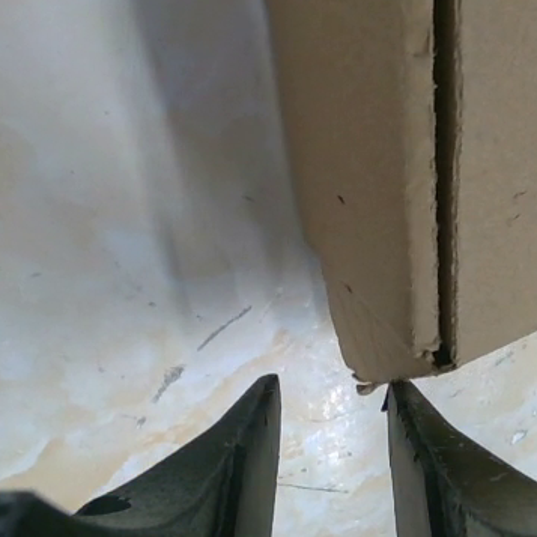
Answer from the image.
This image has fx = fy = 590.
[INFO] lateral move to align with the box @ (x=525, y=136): Right: 1.1 inches.
